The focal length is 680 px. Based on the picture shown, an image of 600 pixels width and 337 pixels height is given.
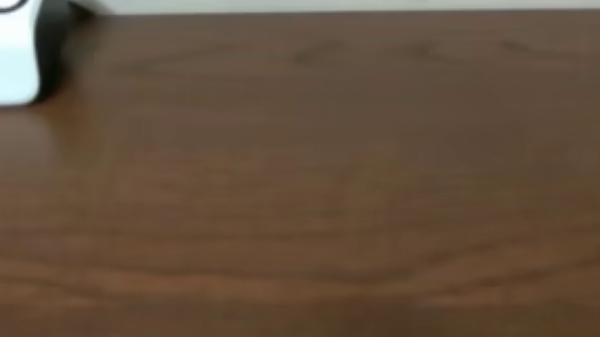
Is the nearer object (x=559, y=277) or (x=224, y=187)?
(x=559, y=277)

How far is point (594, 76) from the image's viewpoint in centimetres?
50.1

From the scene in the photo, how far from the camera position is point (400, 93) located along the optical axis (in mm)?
485

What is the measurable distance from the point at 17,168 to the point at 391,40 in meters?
0.304

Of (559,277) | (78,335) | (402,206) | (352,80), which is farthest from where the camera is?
(352,80)

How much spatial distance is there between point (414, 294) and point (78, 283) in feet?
0.538

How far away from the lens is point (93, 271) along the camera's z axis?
0.343m

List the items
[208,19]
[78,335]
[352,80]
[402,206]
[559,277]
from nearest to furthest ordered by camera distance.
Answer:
1. [78,335]
2. [559,277]
3. [402,206]
4. [352,80]
5. [208,19]

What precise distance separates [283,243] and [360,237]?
0.041 metres

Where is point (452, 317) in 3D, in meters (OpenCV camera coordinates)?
(0.070, 0.067, 0.315)

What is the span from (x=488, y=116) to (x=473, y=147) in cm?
4.1

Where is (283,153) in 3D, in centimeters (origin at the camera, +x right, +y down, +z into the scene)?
(-1.0, -1.0, 42.6)

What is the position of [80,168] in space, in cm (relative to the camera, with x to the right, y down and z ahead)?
(-13.5, 0.0, 41.7)

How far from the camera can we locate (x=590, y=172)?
403mm

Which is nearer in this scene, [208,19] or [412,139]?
[412,139]

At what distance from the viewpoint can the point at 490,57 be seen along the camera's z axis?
526 mm

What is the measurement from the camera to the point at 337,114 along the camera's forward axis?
46.2 cm

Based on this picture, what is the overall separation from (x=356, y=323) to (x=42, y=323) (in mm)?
145

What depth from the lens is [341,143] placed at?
43.3cm

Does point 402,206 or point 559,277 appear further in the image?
point 402,206

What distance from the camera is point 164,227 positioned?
14.54 inches

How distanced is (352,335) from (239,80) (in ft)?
0.822

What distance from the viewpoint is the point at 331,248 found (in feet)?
1.164
